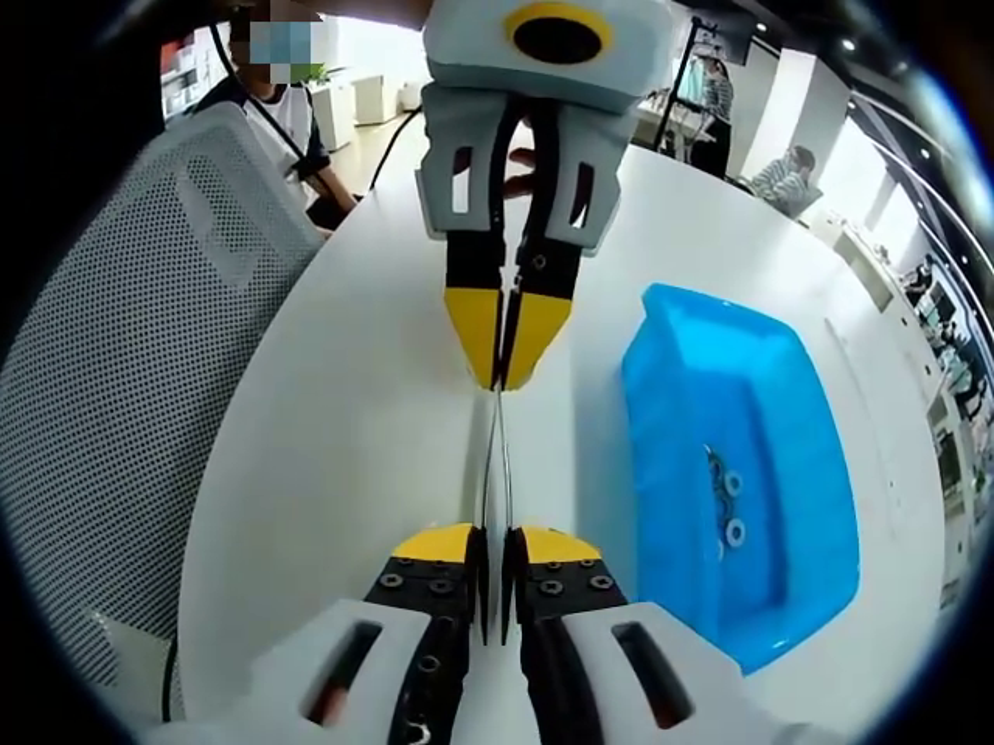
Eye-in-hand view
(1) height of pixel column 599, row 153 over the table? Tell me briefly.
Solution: Pixel column 599, row 153 is 0.105 m above the table.
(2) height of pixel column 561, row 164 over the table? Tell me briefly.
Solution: Relative to the table, the height of pixel column 561, row 164 is 0.097 m.
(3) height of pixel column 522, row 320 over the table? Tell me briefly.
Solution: Measured up from the table, pixel column 522, row 320 is at 0.044 m.
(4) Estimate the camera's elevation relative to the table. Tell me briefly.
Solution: The lens's height over the table is 0.137 m.
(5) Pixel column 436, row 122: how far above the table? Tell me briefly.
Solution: Pixel column 436, row 122 is 0.110 m above the table.
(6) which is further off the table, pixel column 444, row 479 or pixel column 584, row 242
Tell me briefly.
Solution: Of pixel column 444, row 479 and pixel column 584, row 242, pixel column 584, row 242 is higher.
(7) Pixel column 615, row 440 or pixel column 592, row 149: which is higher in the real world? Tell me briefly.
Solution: The one that's higher is pixel column 592, row 149.
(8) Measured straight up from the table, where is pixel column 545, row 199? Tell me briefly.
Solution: Pixel column 545, row 199 is 0.084 m above the table.
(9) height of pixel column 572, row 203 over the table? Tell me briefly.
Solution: Relative to the table, the height of pixel column 572, row 203 is 0.085 m.
